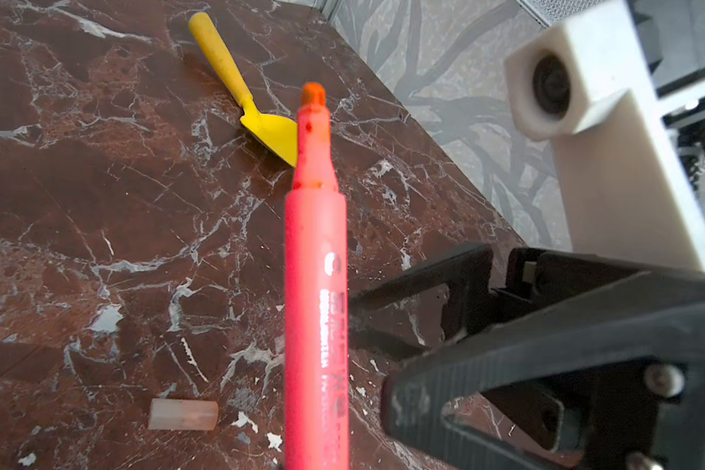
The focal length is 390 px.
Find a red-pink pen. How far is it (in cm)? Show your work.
Pixel: (315, 314)
Opposite edges: (285, 356), (346, 356)
Size in the image = 346 - 285 = 61 px
True size ≈ 1.4 cm
Depth = focal length * true size / size in the image = 390 * 1.4 / 61 = 9.0 cm
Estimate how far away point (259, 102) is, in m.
0.441
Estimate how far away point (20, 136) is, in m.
0.272
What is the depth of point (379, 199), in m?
0.458
